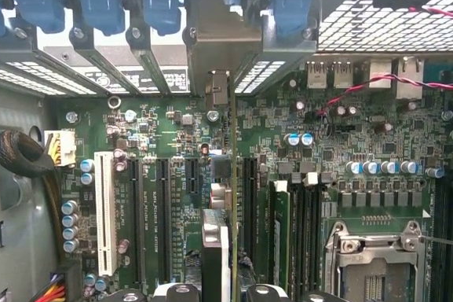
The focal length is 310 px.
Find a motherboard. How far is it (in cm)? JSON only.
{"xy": [337, 187], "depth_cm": 22.5}
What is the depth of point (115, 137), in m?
0.219
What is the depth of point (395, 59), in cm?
19.1
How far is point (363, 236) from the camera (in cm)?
22.8
